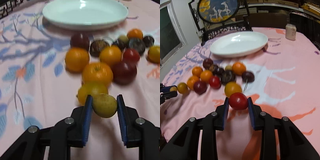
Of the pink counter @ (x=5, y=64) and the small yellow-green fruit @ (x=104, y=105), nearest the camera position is the small yellow-green fruit.
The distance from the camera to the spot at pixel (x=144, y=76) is 19.3 centimetres.
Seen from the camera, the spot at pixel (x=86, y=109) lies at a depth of 9.6 centimetres.
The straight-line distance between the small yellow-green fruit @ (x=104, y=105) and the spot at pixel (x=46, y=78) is 12.1 centimetres.
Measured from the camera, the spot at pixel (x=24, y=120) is 15.7 centimetres away.
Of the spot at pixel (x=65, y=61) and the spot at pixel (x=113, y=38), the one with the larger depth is the spot at pixel (x=113, y=38).
